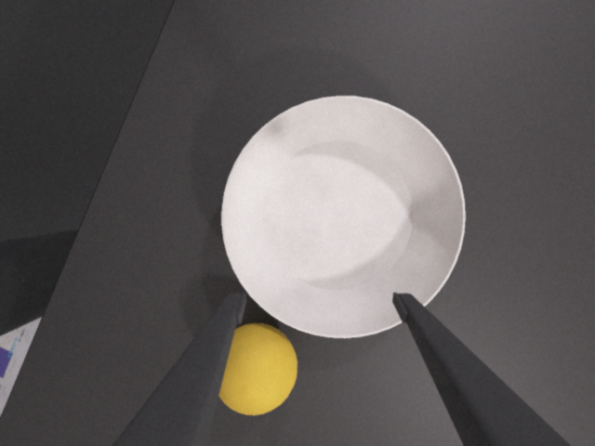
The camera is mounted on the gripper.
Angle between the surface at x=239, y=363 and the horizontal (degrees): 34 degrees
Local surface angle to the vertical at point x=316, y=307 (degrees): 35 degrees
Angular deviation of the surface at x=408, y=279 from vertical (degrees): 36 degrees
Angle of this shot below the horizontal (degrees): 85 degrees
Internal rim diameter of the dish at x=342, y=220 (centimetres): 14.6 cm
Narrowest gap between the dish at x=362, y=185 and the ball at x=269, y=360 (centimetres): 1.4 cm
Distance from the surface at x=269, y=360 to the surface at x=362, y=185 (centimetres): 13.1 cm
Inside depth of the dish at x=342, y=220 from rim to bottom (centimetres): 3.5 cm
